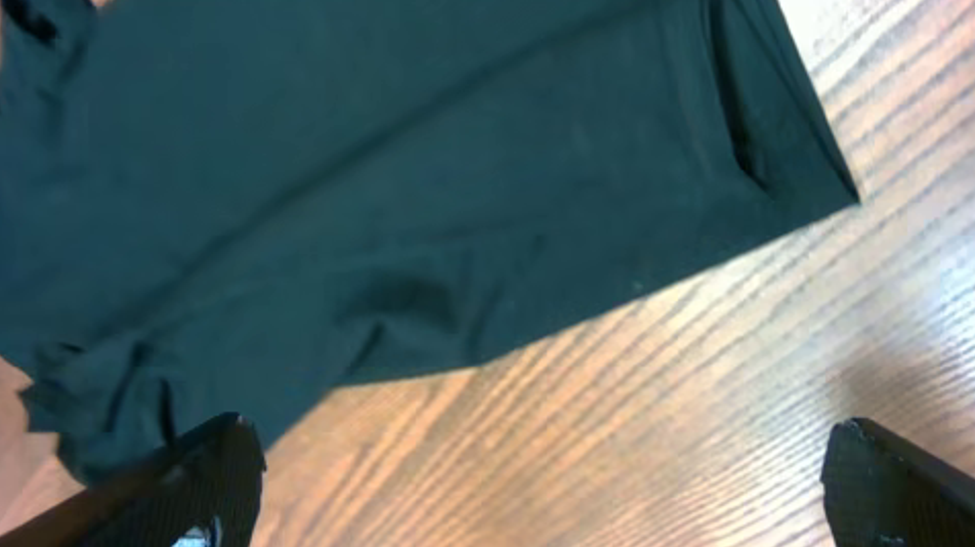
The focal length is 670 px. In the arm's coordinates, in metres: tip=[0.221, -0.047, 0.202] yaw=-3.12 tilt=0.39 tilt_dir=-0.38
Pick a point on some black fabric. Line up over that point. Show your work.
Black fabric: pixel (427, 111)
Going straight down, the gripper lands at: (720, 163)
Error right in the picture ≈ -0.146 m
Error up in the picture ≈ 0.014 m
Picture right, in the arm's axes = (cos(yaw), sin(yaw)) = (cos(-3.12), sin(-3.12)) = (-1.000, -0.022)
Picture up, in the arm's axes = (-sin(yaw), cos(yaw)) = (0.022, -1.000)
Move = error right × picture right + error up × picture up = -0.146 × (-1.000, -0.022) + 0.014 × (0.022, -1.000) = (0.146, -0.011) m
New position = tip + move = (0.221, -0.047) + (0.146, -0.011) = (0.367, -0.058) m
Length of the move = √(0.146² + (-0.011)²) = 0.146 m
Lined up already (within 0.02 m)? 0.146 ≥ 0.02, so no
